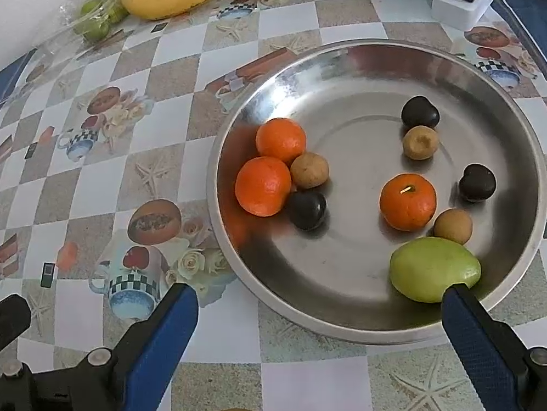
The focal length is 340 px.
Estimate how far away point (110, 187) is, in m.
0.28
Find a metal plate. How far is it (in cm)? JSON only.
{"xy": [326, 278], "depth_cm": 21.5}
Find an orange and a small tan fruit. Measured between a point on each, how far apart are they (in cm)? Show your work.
Orange: at (262, 188), depth ≈ 21.5 cm
Small tan fruit: at (421, 142), depth ≈ 23.0 cm
Gap across the image ≈ 11.4 cm
Depth gap = 23.0 − 21.5 = 1.5 cm
Straight-line distance = √(gap across the image² + depth gap²) = √(11.4² + 1.5²) = 11.5 cm
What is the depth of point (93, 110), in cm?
33.5
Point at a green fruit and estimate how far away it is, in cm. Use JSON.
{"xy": [423, 265], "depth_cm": 18.0}
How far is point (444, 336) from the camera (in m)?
0.19
